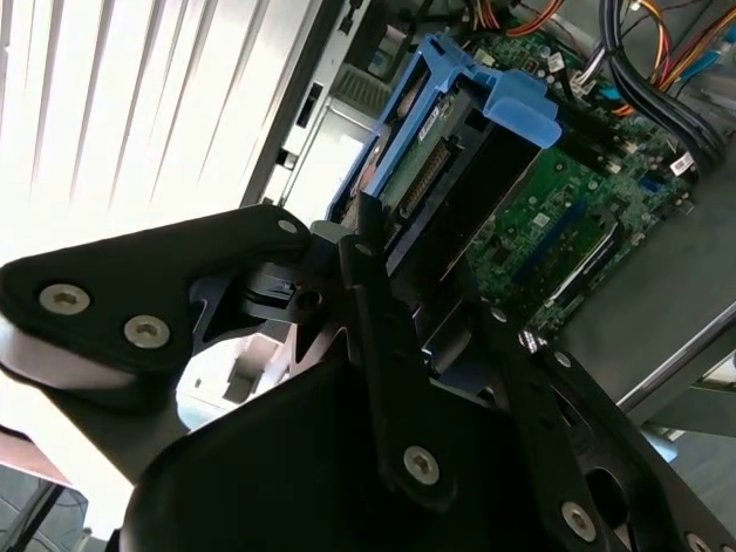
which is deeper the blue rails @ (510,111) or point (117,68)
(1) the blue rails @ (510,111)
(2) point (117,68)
2
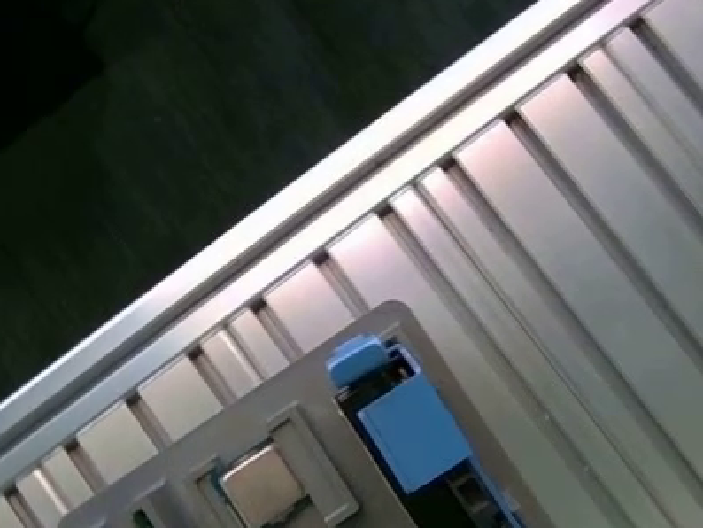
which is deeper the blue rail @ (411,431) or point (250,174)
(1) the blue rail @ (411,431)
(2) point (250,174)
2
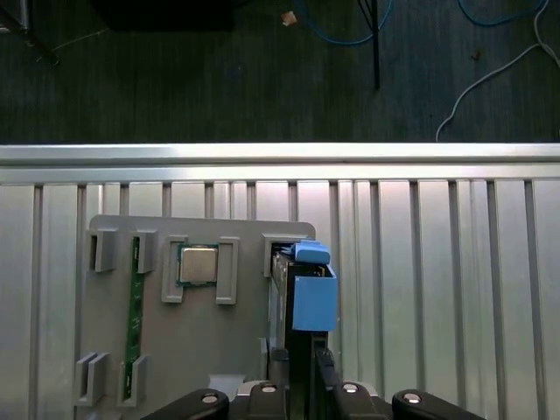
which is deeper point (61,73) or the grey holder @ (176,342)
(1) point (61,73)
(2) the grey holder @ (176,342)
1
